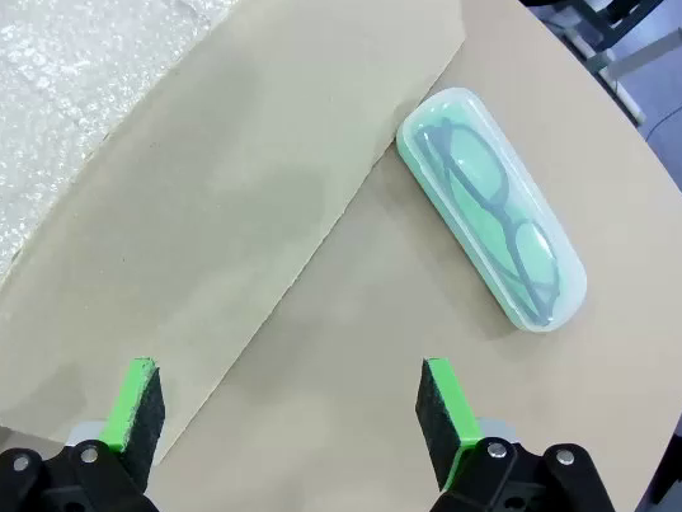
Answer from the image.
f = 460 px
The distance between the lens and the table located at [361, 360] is 25.6 cm.
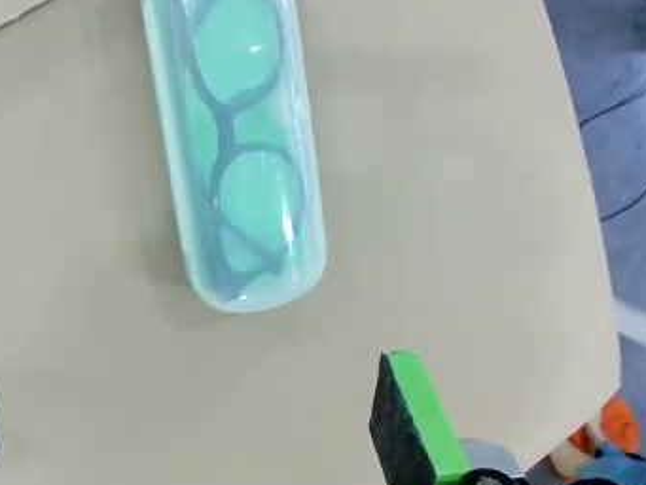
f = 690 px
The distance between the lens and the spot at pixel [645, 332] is 81.3 cm.
